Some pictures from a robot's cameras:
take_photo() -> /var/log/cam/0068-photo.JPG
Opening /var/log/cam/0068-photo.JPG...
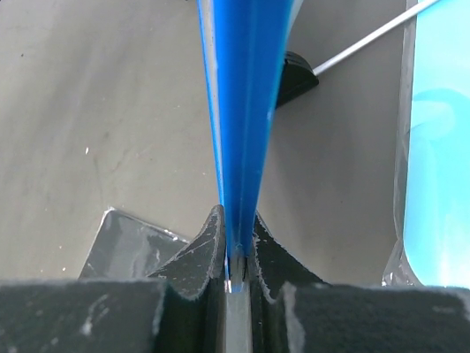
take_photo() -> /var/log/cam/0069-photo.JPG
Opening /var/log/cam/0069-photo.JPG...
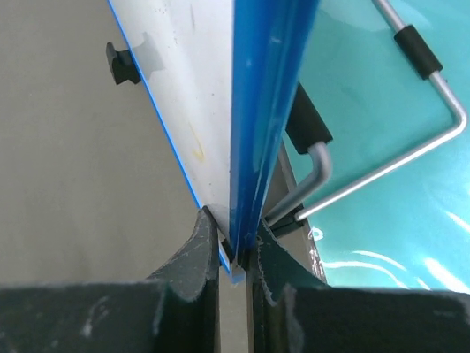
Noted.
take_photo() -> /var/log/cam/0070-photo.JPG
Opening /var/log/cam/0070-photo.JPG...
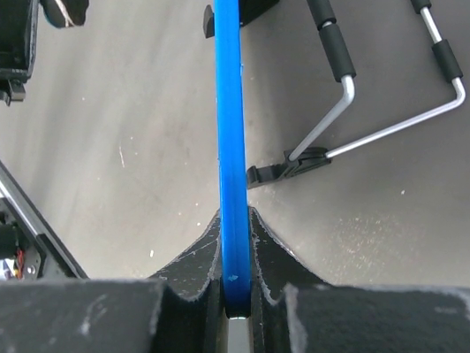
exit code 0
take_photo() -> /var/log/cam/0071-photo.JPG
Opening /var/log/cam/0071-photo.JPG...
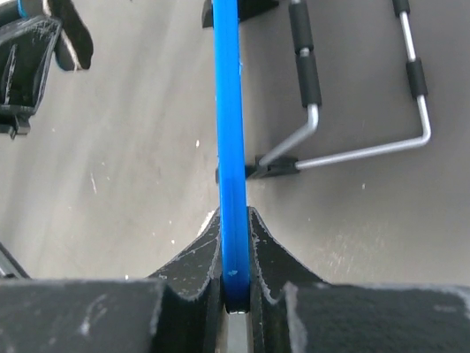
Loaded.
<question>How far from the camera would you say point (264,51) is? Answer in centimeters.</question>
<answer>30.9 cm</answer>
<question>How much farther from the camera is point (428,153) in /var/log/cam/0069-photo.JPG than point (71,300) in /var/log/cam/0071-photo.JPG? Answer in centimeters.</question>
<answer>13.4 cm</answer>
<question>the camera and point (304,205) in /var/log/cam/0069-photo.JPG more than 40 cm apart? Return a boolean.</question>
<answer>false</answer>
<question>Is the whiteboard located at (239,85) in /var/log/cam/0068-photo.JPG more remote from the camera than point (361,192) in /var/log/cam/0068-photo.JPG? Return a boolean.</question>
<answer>false</answer>
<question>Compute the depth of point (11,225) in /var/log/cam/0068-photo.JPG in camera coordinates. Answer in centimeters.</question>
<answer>35.5 cm</answer>
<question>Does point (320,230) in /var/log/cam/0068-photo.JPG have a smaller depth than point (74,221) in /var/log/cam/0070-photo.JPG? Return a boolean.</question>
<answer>true</answer>
